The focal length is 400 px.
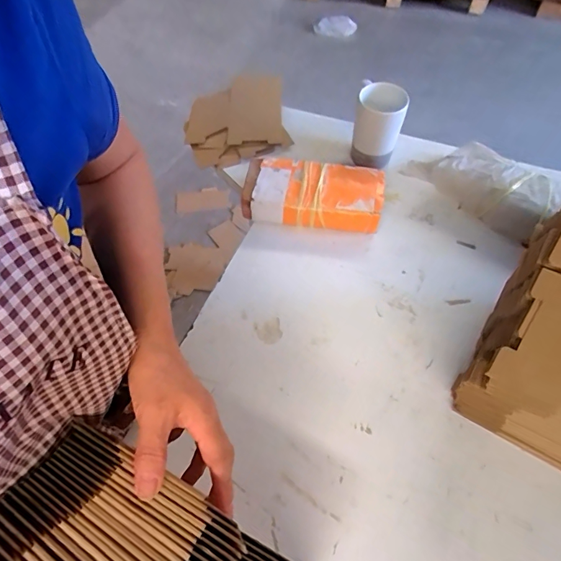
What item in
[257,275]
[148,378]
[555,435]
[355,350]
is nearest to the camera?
[148,378]

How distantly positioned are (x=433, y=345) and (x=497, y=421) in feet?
0.425

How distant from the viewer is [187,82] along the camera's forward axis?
2.091 meters

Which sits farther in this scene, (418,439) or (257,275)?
(257,275)

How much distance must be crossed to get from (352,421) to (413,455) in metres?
0.085

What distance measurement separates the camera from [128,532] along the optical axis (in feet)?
0.956

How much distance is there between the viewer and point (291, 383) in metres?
0.558

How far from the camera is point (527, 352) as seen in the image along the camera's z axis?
37.3 centimetres

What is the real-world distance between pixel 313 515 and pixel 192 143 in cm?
68.3

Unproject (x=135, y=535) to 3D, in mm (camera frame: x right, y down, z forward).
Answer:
(-106, 186, 290)

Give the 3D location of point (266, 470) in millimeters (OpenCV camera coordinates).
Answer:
(-17, 237, 498)

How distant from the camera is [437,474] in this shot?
0.496 m

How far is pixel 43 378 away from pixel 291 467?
348mm

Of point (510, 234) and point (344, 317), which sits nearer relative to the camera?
point (344, 317)

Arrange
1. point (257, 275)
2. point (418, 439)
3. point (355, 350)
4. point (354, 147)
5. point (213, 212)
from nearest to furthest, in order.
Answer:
point (418, 439) → point (355, 350) → point (257, 275) → point (354, 147) → point (213, 212)

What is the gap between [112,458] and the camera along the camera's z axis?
31.8 centimetres

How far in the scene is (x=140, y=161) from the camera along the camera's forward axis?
16.32 inches

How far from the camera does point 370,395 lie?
0.543m

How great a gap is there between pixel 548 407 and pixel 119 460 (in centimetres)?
37.2

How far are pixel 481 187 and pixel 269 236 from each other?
38.1 centimetres

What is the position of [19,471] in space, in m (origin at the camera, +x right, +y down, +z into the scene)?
(-0.203, 0.149, 0.310)

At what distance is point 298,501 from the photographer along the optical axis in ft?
1.572

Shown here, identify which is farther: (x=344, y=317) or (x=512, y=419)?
(x=344, y=317)
